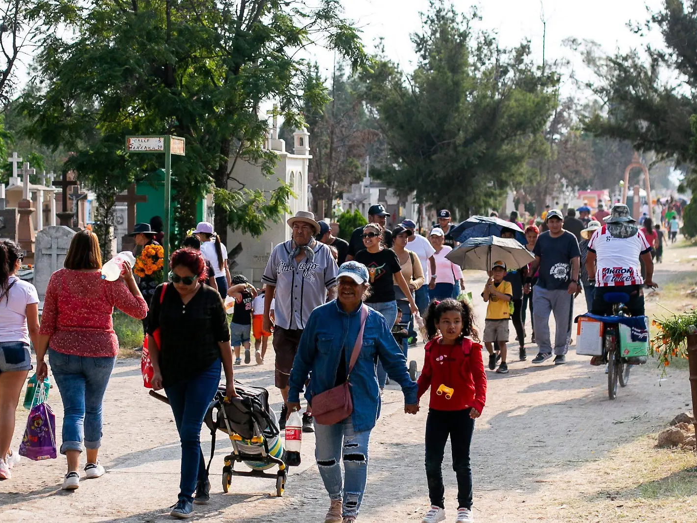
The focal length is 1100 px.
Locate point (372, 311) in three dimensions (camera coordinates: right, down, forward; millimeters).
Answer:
(141, 289, 6409)

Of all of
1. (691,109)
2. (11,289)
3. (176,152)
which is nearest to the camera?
(11,289)

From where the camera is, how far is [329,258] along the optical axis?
8.89m

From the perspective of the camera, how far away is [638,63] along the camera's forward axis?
31.3 meters

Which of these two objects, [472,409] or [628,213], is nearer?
[472,409]

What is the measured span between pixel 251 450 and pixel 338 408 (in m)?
1.18

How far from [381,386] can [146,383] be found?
3.94 m

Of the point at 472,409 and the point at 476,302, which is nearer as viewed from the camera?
the point at 472,409

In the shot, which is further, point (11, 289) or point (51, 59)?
point (51, 59)

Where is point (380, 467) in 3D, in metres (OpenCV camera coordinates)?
(0.23, 1.51, 8.08)

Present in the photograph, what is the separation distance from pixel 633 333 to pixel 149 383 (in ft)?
19.0

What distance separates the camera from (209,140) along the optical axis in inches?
855

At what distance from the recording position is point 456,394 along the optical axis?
6.20 m

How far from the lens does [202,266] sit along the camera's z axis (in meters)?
6.54

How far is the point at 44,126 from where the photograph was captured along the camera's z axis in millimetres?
21490

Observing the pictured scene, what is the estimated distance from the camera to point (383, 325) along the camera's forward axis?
628 centimetres

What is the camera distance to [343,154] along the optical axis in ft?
166

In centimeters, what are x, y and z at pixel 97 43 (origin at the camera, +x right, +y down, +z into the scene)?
(-478, -414, 2102)

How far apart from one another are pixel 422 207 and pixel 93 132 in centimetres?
2433

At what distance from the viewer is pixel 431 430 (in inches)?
249

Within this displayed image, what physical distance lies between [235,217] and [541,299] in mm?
9993

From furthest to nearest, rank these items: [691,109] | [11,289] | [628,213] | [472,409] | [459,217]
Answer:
[459,217], [691,109], [628,213], [11,289], [472,409]

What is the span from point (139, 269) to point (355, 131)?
3717 cm
